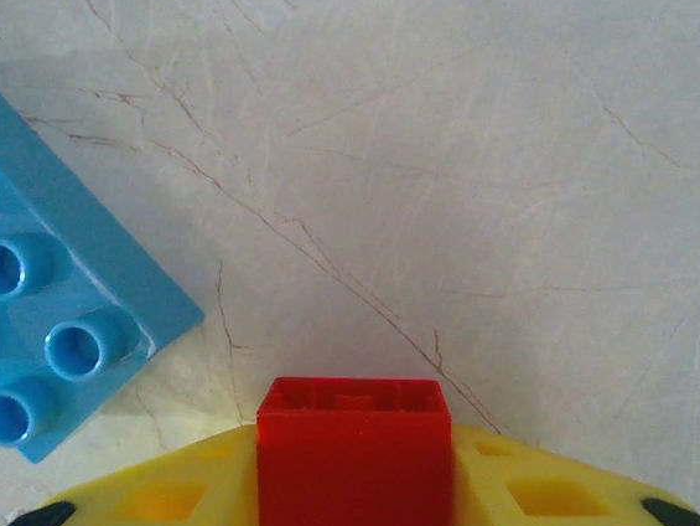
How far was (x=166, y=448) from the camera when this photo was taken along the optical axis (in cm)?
9.7

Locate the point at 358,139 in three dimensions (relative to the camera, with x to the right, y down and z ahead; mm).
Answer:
(2, -22, 87)

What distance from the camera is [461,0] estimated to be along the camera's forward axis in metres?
0.083

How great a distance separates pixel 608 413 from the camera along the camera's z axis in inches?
3.57

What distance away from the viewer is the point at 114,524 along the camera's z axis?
0.196 feet

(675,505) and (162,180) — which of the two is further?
(162,180)

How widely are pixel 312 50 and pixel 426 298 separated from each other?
4.8 cm

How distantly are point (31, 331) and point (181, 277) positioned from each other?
1.03 inches

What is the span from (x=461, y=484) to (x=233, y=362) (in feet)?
0.152

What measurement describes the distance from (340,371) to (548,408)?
0.040 metres

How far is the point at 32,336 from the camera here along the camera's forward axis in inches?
2.91

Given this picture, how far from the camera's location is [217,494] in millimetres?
66

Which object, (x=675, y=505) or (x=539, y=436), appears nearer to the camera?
(x=675, y=505)

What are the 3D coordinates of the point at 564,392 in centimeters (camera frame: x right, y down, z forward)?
(4.0, 2.4, 9.1)

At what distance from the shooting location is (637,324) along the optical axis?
0.088 meters

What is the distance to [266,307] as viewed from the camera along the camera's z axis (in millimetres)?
92

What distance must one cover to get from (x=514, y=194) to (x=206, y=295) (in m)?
0.060

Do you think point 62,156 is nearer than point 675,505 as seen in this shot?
No

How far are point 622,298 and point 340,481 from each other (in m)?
0.059

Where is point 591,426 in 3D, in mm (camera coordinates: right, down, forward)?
(46, 31, 91)

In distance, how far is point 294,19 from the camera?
85 mm
